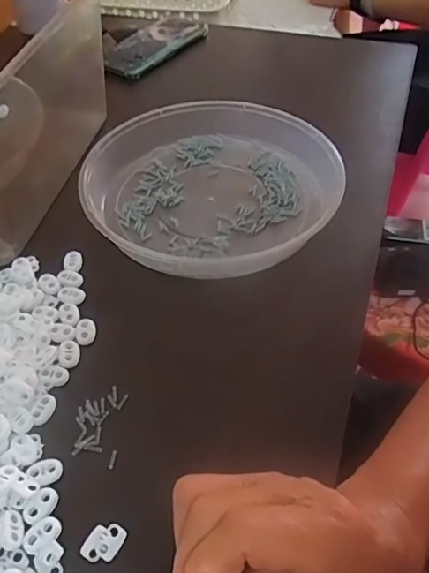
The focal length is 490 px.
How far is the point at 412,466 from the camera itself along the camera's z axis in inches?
10.66

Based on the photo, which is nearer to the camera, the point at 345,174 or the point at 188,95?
the point at 345,174

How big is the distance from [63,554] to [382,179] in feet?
1.32

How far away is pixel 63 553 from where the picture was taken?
278 mm

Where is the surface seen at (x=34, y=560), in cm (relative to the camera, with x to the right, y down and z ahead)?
(-10.2, 15.6, 27.5)

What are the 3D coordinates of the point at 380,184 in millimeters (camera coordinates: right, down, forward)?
(154, -94, 468)

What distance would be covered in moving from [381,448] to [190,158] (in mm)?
350

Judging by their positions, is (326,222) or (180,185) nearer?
(326,222)

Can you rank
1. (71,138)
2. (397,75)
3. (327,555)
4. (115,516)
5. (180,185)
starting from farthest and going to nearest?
(397,75) > (71,138) > (180,185) > (115,516) > (327,555)

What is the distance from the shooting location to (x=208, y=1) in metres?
0.98

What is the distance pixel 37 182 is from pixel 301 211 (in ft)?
0.88

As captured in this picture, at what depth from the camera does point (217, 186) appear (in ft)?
1.62

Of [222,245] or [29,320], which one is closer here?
[29,320]

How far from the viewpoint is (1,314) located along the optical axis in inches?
14.76

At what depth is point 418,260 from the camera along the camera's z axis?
2.586 ft

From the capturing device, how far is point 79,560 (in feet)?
0.91

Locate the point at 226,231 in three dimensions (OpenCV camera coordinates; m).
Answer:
(0.010, -0.049, 0.447)

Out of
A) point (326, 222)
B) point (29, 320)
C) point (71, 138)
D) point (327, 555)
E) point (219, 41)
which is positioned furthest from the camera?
point (219, 41)

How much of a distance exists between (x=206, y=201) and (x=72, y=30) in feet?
1.43

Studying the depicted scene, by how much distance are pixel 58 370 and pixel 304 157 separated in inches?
12.49

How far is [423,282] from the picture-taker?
794 millimetres

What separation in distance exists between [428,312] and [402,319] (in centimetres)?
4.5

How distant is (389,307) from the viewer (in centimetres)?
79.3
